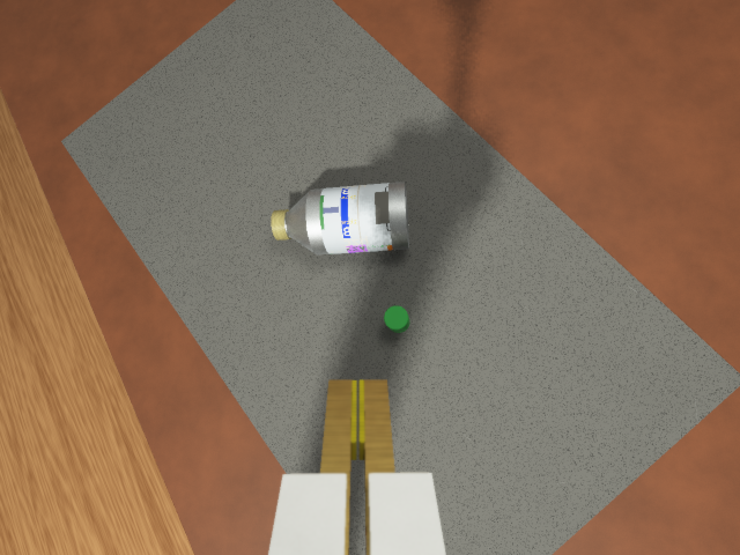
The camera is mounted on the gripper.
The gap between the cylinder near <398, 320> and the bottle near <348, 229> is 0.055 metres.
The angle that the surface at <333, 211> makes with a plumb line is 86°.
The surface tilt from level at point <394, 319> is 0°.
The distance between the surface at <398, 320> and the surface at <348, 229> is 0.095 metres.
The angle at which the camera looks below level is 75°.
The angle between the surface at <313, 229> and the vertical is 57°.
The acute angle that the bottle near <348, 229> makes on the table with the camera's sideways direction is 1°.
